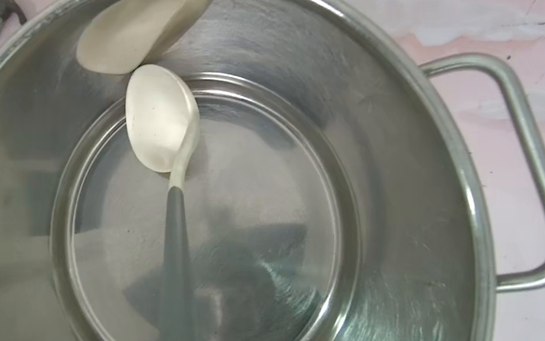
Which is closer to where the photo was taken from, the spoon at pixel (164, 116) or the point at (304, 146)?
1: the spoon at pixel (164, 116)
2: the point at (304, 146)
1
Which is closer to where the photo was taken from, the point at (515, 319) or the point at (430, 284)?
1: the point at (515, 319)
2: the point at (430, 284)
2
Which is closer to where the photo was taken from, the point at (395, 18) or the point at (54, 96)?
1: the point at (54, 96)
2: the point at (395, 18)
1
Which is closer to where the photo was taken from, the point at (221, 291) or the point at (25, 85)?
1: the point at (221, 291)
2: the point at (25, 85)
2
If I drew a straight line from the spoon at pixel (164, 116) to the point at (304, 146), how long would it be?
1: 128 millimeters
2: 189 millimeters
1
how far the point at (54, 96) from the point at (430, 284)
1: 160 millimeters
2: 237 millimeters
2
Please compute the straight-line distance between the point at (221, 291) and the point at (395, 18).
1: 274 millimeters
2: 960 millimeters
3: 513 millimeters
1
